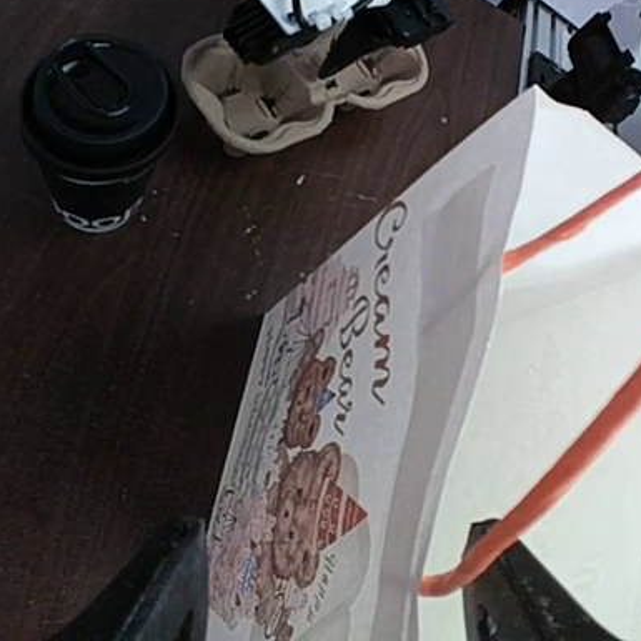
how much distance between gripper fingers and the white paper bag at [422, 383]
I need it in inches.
~2.1 inches
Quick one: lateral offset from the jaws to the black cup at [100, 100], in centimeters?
11.9 centimeters left
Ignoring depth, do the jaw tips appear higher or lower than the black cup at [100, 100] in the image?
lower
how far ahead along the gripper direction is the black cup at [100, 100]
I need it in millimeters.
~204 millimeters
